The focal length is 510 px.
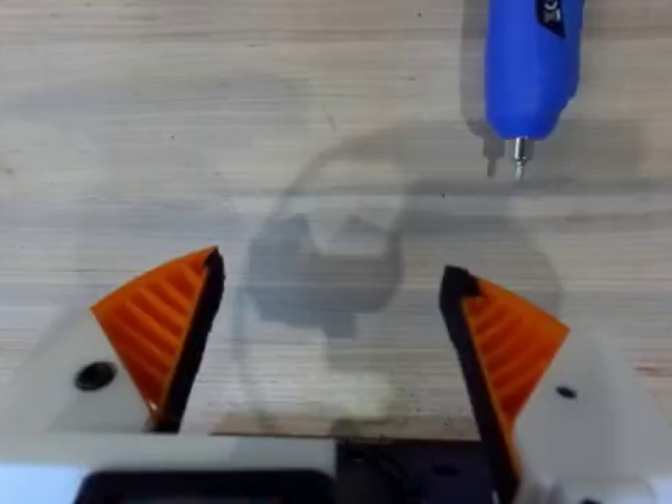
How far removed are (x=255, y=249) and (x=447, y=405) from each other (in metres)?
0.154

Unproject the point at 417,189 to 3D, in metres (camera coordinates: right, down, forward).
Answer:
(0.048, -0.037, 0.304)

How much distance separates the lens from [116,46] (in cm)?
29.7

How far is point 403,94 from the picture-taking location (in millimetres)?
296

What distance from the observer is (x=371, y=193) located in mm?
305

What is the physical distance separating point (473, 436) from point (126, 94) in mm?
299

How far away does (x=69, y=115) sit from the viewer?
0.304 m

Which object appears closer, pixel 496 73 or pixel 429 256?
pixel 496 73

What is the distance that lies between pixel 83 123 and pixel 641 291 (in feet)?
1.146

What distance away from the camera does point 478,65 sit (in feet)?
0.959

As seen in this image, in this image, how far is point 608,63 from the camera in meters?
0.290

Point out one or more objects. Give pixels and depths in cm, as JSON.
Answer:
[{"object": "screwdriver", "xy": [529, 63], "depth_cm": 25.1}]

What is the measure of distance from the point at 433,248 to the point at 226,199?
0.421ft

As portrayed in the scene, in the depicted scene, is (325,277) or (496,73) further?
(325,277)

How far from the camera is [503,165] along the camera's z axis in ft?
0.985

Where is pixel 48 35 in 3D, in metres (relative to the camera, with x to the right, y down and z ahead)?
(-0.170, -0.128, 0.297)

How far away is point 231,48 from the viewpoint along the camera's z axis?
0.295 m
